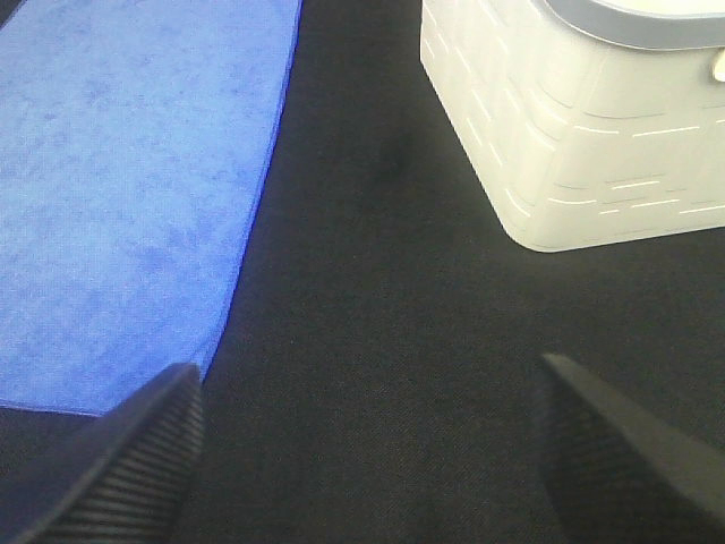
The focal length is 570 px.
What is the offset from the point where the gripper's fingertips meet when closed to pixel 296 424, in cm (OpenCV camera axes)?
(-3.9, 7.0, 21.5)

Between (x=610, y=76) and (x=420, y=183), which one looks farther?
(x=420, y=183)

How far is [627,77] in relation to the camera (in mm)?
274

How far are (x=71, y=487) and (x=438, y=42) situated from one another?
460 mm

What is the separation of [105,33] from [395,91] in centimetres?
28.4

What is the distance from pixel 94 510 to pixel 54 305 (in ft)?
1.174

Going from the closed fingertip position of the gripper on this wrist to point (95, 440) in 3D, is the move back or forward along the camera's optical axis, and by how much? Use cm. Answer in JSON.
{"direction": "back", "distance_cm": 3.4}

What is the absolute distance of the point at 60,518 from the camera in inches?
2.62

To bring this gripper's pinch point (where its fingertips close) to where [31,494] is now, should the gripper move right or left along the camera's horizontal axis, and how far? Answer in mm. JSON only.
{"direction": "left", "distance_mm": 42}

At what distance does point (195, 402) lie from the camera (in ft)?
0.375

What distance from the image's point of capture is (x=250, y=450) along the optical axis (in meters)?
0.326

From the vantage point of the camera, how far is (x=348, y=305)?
0.384 m

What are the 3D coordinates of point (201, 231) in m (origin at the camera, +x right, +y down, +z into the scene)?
(-0.120, -0.015, 0.422)

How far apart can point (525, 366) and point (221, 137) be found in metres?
0.301

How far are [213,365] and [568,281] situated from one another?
0.247 metres

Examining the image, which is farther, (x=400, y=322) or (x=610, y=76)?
(x=400, y=322)

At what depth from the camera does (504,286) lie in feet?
1.299

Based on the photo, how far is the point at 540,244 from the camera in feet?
1.324

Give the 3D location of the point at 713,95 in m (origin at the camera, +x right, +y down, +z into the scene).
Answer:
(0.180, -0.080, 0.294)

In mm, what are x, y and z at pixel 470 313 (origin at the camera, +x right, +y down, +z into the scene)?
(73, 41, 383)

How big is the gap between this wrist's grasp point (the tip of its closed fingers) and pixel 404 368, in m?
0.243

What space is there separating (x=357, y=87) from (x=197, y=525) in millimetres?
370

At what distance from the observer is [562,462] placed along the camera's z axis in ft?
0.348

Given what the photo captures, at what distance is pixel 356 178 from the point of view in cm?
45.0

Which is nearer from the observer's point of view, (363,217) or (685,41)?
(685,41)
